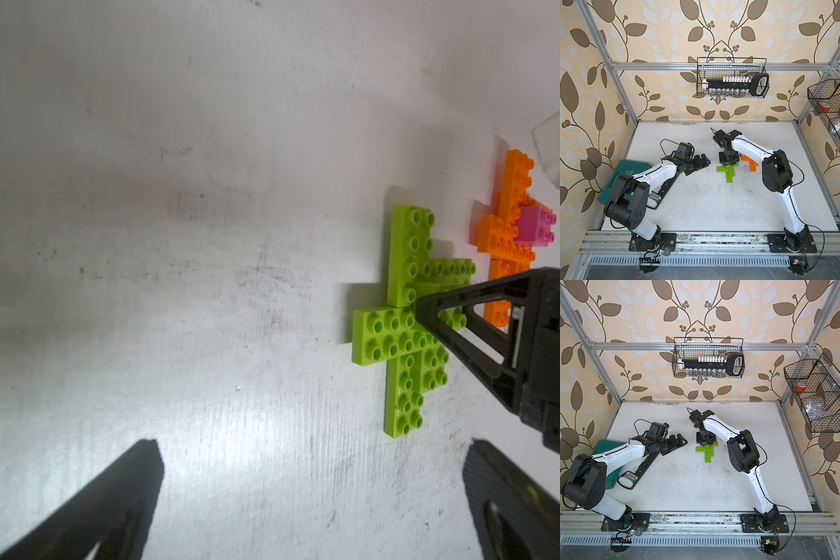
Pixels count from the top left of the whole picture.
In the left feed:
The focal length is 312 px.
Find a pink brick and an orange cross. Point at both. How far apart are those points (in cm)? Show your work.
Pink brick: at (536, 226), depth ≈ 28.6 cm
Orange cross: at (507, 233), depth ≈ 28.6 cm
Difference in the image plane ≈ 2.6 cm
Depth difference = 28.6 - 28.6 = 0.0 cm
Straight-line distance = √(difference in the image plane² + depth difference²) = √(2.6² + 0.0²) = 2.6 cm
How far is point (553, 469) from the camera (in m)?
0.484
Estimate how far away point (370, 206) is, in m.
0.211
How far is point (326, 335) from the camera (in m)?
0.198
